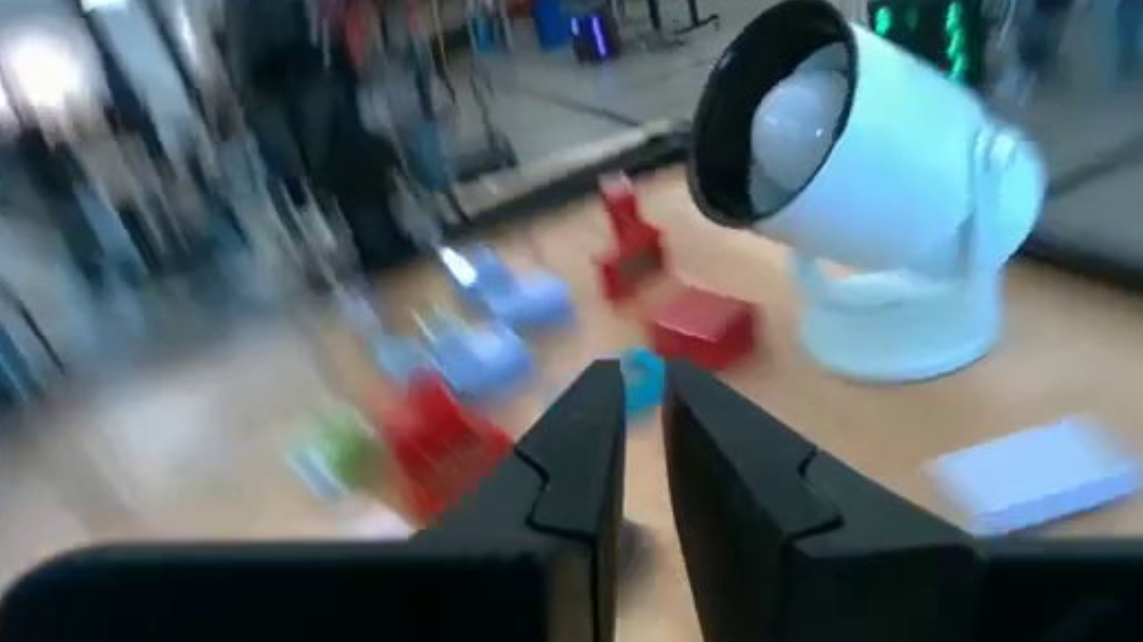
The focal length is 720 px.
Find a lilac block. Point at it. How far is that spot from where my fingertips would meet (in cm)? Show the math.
Where the fingertips would meet: at (650, 393), depth ≈ 10.9 cm
Lilac block: at (1035, 471), depth ≈ 27.6 cm
Ahead = object depth - fingertip depth = 27.6 - 10.9 = 16.7 cm
Right of the fingertips ≈ 16.6 cm
Down from the fingertips ≈ 5.9 cm
Straight-line distance = sqrt(ahead^2 + right^2 + down^2) = sqrt(16.7^2 + 16.6^2 + 5.9^2) = 24.3 cm
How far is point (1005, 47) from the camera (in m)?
3.224
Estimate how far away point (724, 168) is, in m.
0.386
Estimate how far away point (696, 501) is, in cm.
8.8
